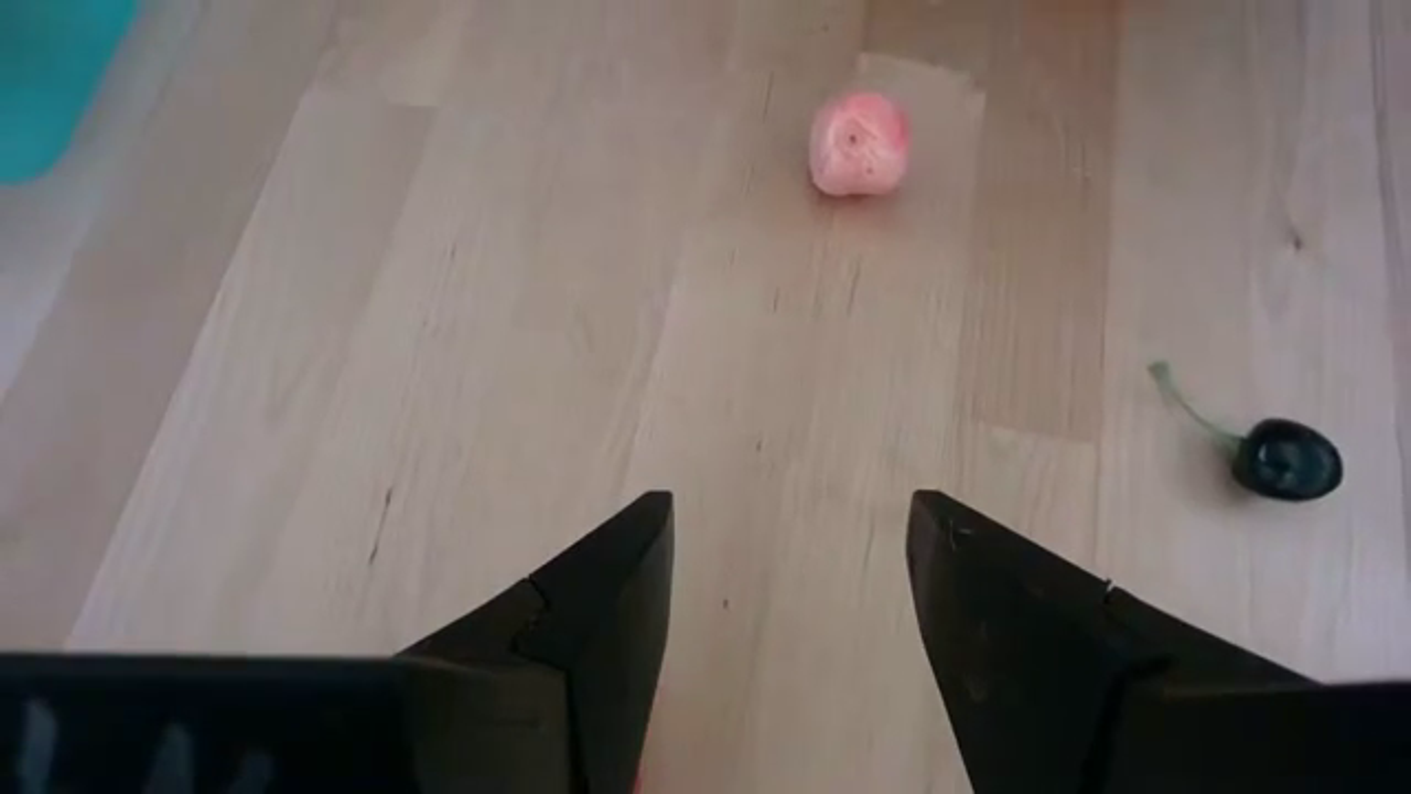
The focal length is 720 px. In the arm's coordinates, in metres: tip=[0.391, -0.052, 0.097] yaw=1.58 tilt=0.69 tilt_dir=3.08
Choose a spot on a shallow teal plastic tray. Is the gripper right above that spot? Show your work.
Shallow teal plastic tray: at (56, 73)
Going straight down, the gripper lands at: (728, 589)
Gap right in the picture: about -0.216 m
Gap up in the picture: about 0.158 m
Picture right, in the arm's axes = (cos(yaw), sin(yaw)) = (cos(1.58), sin(1.58)) = (-0.009, 1.000)
Picture up, in the arm's axes = (-sin(yaw), cos(yaw)) = (-1.000, -0.009)
Move = gap right * picture right + gap up * picture up = -0.216 * (-0.009, 1.000) + 0.158 * (-1.000, -0.009) = (-0.156, -0.217) m
New position = tip + move = (0.391, -0.052) + (-0.156, -0.217) = (0.235, -0.269) m
Length of the move = sqrt((-0.156)^2 + (-0.217)^2) = 0.267 m
Lined up (within 0.02 m)? 0.267 >= 0.02, so no
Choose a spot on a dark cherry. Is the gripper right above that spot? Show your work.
Dark cherry: at (1286, 464)
Going straight down, the gripper lands at: (728, 589)
Gap right in the picture: about 0.158 m
Gap up in the picture: about 0.033 m
Picture right, in the arm's axes = (cos(yaw), sin(yaw)) = (cos(1.58), sin(1.58)) = (-0.009, 1.000)
Picture up, in the arm's axes = (-sin(yaw), cos(yaw)) = (-1.000, -0.009)
Move = gap right * picture right + gap up * picture up = 0.158 * (-0.009, 1.000) + 0.033 * (-1.000, -0.009) = (-0.034, 0.158) m
New position = tip + move = (0.391, -0.052) + (-0.034, 0.158) = (0.357, 0.106) m
Length of the move = sqrt((-0.034)^2 + 0.158^2) = 0.162 m
Lined up (within 0.02 m)? 0.162 >= 0.02, so no
